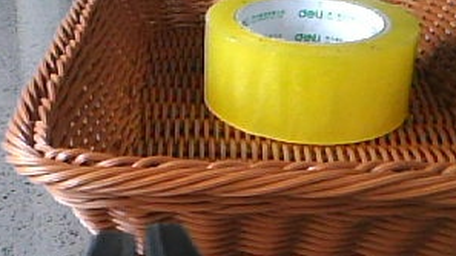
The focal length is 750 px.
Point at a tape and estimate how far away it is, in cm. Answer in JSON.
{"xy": [310, 66], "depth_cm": 36.5}
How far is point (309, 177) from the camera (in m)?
0.24
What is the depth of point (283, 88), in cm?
37.4
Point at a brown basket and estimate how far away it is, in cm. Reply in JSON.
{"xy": [115, 92], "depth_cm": 40.2}
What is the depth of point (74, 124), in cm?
32.4
